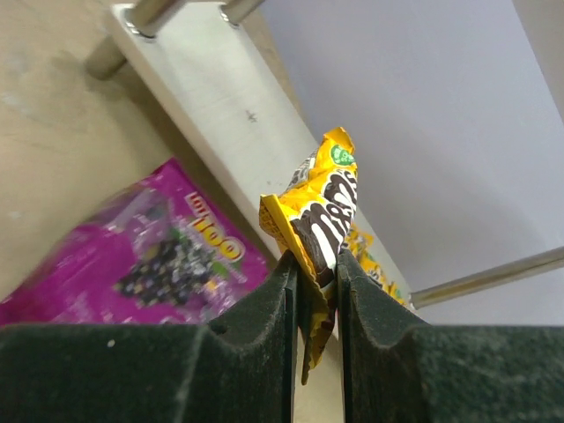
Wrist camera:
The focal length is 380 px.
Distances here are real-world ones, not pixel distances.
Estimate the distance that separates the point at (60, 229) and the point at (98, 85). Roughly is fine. Roughly 15 cm
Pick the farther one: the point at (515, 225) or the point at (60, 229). The point at (515, 225)
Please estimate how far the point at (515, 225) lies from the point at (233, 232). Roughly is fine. Roughly 45 cm
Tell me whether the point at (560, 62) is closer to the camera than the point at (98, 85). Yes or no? Yes
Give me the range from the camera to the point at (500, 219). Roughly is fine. Roughly 56 cm
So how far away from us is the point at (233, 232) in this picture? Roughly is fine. Roughly 35 cm
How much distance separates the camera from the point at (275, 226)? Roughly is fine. Roughly 12 cm
